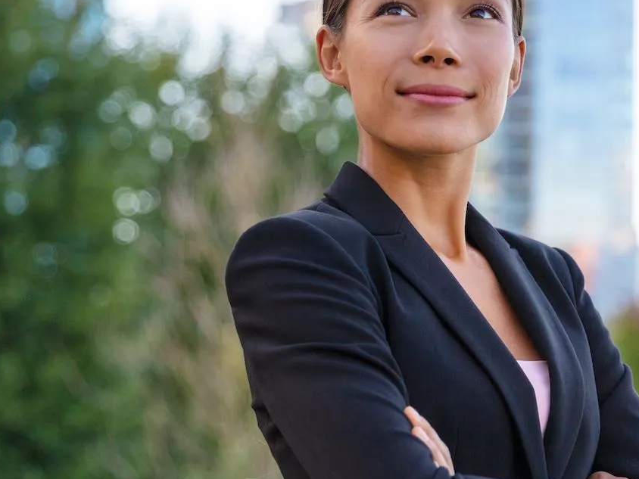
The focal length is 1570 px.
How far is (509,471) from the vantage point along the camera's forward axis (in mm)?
1400

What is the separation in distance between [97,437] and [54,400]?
2.24 feet

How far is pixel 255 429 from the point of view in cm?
1625

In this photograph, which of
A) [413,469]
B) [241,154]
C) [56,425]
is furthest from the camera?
[241,154]

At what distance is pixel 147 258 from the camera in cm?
1588

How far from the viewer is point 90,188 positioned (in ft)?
44.8

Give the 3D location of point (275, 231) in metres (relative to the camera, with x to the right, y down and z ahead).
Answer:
(-0.04, -0.01, 1.39)

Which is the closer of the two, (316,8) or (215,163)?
(316,8)

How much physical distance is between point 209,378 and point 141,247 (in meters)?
1.59

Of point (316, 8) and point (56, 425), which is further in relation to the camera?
point (56, 425)

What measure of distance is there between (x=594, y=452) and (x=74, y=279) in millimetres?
12359

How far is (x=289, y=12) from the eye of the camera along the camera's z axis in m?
18.8

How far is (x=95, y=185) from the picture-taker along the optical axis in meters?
13.7

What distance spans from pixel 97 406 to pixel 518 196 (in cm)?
2672

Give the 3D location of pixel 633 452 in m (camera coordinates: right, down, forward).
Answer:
(0.31, 0.21, 1.57)

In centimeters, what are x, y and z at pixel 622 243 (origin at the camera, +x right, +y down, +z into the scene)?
(1172, 14, 6108)

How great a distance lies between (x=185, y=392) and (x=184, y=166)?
2459 millimetres

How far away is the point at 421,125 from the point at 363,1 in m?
0.13

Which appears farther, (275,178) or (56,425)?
(275,178)

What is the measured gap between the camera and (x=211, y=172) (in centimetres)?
1657

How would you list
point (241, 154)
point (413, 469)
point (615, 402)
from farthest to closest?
point (241, 154) → point (615, 402) → point (413, 469)

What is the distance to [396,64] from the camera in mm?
1423

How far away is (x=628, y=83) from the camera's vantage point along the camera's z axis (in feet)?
184
